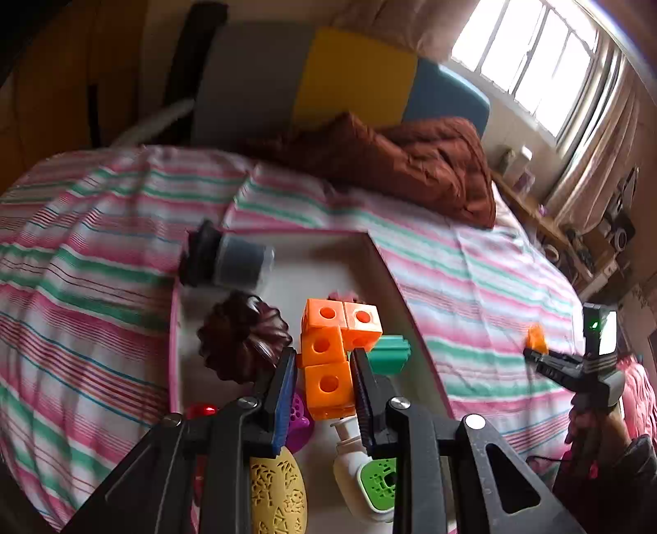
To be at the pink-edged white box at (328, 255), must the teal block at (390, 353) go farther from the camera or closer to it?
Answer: farther
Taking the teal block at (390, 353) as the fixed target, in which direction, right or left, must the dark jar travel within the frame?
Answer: right
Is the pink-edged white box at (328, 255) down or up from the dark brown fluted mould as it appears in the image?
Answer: up
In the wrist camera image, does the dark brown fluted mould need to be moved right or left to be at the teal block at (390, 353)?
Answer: right
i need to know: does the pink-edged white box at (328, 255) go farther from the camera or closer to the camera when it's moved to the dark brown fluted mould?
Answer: closer
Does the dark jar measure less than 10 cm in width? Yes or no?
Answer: yes
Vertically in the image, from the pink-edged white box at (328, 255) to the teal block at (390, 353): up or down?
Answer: down
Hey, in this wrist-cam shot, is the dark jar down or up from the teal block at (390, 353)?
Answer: up
